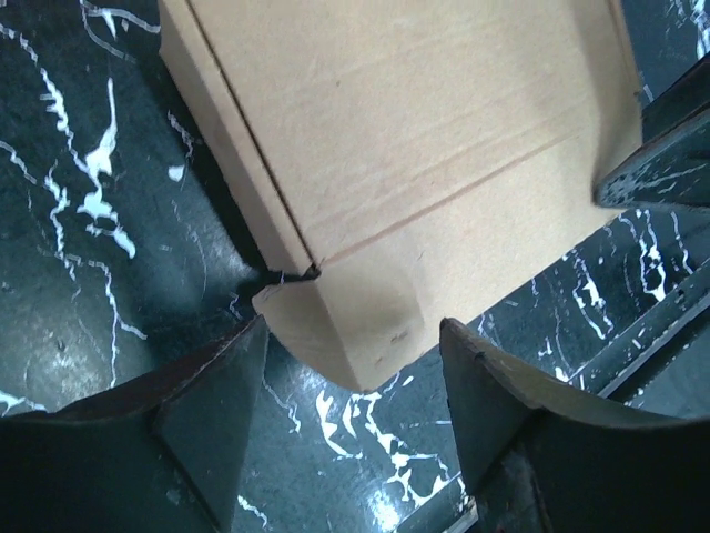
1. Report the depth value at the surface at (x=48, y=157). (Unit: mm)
151 mm
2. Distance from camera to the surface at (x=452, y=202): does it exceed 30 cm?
no
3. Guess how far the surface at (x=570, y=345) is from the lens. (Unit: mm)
263 mm
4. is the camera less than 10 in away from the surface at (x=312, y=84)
yes
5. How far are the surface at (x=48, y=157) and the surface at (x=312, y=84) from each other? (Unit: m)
0.098 m
